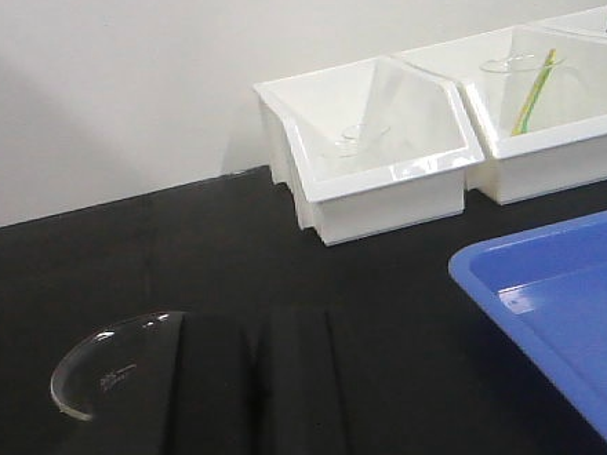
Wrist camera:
> I need to know which of pixel 146,185 and pixel 545,77 is farther from the camera.
(A) pixel 545,77
(B) pixel 146,185
B
> Pixel 58,50 nearer to the lens than pixel 531,262?
(A) No
(B) Yes
A
> Which is farther out, pixel 340,109 or pixel 599,166?
(A) pixel 599,166
(B) pixel 340,109
B
> In this picture, how far from the camera is pixel 348,53?
(A) 31.5 in
(B) 17.9 in
A
> Let me check the distance from pixel 146,185 to pixel 58,50.
(A) 3.4 in
(B) 7.3 in
B
> How far would I have to move to get from pixel 599,166 to pixel 531,262 in a straight line?
(A) 7.2 in
(B) 2.0 in
(C) 13.8 in
(D) 3.8 in
A
